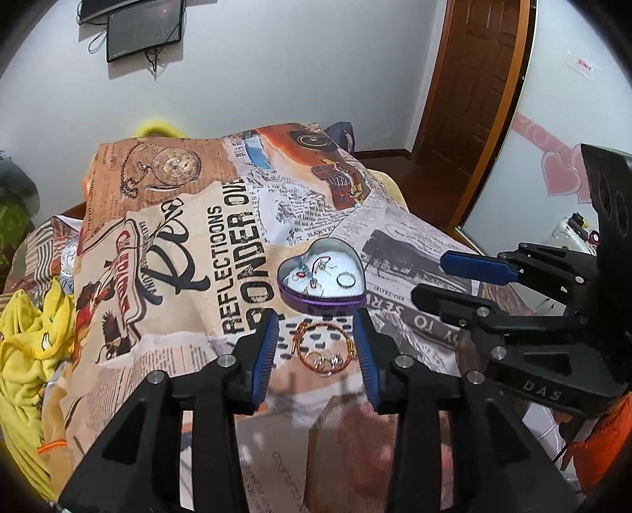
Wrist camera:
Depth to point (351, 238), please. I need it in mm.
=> 358
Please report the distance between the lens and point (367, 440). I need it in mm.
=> 162
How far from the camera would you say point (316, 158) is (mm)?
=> 659
